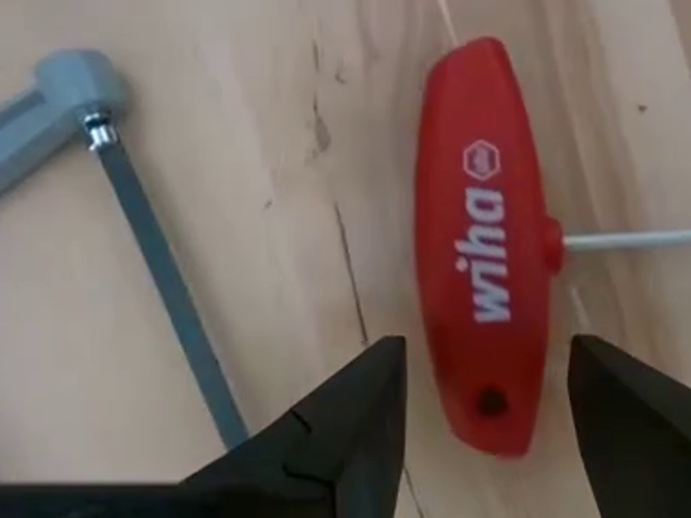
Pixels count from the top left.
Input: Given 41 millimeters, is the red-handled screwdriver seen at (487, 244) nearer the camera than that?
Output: no
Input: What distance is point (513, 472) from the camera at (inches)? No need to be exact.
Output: around 5 inches
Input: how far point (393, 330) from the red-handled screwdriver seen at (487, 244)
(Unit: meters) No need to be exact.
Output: around 0.03 meters
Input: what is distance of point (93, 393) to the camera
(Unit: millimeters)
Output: around 137 millimeters
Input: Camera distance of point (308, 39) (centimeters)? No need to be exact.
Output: around 13 centimeters
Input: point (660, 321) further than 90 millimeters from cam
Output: yes
